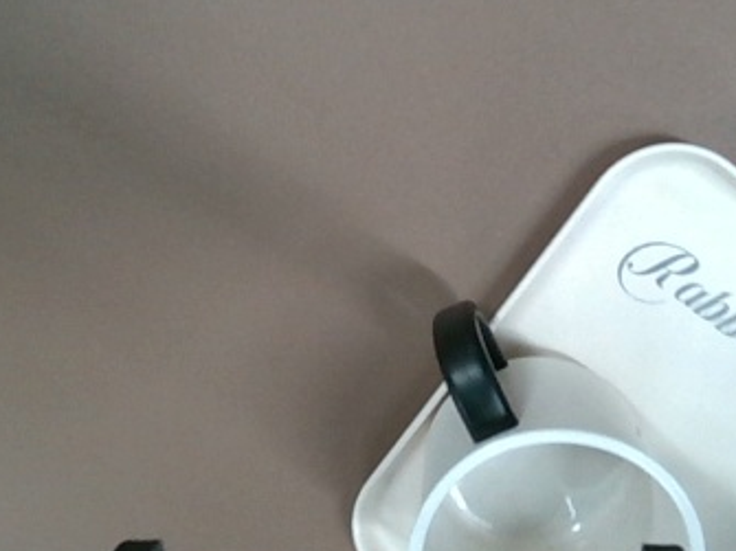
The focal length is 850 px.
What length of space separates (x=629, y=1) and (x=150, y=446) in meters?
0.26

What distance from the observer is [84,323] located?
0.36 m

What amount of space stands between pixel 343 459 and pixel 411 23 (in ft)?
0.59

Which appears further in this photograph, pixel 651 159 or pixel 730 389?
pixel 730 389

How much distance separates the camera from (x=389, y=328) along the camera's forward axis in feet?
1.13

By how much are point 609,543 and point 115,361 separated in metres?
0.22

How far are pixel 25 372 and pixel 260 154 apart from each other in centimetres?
13.5

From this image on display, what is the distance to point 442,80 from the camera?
0.32 m

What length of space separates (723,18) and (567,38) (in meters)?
0.06

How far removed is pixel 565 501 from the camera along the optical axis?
1.145 feet

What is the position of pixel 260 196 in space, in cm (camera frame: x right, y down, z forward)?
(-4.1, -3.1, 33.9)

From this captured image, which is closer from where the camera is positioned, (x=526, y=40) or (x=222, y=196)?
(x=526, y=40)

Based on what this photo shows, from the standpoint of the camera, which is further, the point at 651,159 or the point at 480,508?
the point at 480,508

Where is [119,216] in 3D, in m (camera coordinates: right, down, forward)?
(-0.097, -0.023, 0.346)

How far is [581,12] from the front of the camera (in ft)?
1.02

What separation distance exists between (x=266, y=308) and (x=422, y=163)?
8.6 centimetres

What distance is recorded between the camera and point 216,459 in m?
0.37

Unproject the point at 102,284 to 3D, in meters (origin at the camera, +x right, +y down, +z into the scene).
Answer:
(-0.105, 0.003, 0.353)

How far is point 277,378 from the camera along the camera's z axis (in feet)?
1.17

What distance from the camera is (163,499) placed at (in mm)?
373

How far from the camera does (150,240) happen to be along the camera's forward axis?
1.138 ft
